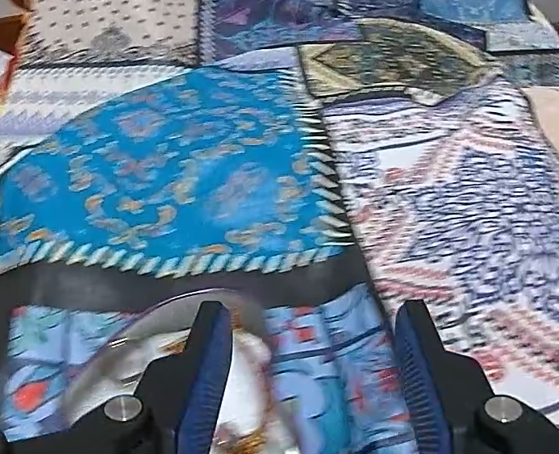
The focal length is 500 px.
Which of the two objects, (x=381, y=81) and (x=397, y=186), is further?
(x=381, y=81)

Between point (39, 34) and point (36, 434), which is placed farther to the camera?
point (39, 34)

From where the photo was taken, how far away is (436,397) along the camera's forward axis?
0.279ft

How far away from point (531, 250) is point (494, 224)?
0.025 meters

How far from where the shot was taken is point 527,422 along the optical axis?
0.072 m

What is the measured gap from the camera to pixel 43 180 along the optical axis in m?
0.284

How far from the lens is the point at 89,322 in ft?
0.776

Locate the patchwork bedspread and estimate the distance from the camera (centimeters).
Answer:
[185,172], 31.7 centimeters

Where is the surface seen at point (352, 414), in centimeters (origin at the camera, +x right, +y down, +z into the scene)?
(3.1, 8.3, 20.5)

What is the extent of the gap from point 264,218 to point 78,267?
115 millimetres

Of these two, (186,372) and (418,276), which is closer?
(186,372)

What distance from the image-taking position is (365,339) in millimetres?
235

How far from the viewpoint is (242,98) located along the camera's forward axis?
0.413 meters

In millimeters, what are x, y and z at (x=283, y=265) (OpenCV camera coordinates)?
(2, 22, 281)

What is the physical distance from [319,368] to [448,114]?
8.71 inches

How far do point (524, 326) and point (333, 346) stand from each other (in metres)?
0.094

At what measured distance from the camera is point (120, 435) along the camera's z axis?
0.242ft

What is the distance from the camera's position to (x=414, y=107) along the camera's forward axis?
363mm
